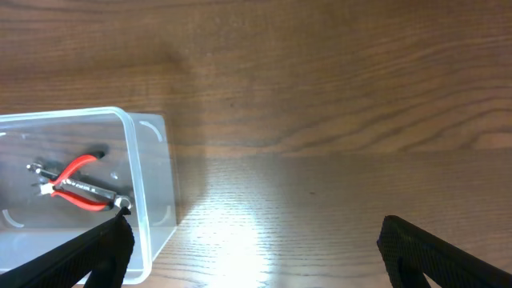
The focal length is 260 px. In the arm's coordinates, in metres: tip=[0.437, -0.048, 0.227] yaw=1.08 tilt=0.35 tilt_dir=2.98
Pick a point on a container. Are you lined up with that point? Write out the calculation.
Container: at (45, 137)
Where the gripper would land: (276, 152)
Offset right in the image: about -0.330 m
Offset up in the image: about 0.014 m
Image right, in the arm's axes = (cos(yaw), sin(yaw)) = (cos(1.08), sin(1.08)) = (0.471, 0.882)
Image up, in the arm's axes = (-sin(yaw), cos(yaw)) = (-0.882, 0.471)
Move = offset right * image right + offset up * image up = -0.330 * (0.471, 0.882) + 0.014 * (-0.882, 0.471) = (-0.168, -0.284) m
Goal = tip + move = (0.437, -0.048) + (-0.168, -0.284) = (0.269, -0.332) m
Length of the move = sqrt((-0.168)^2 + (-0.284)^2) = 0.330 m
Lined up (within 0.02 m)? 0.330 >= 0.02, so no
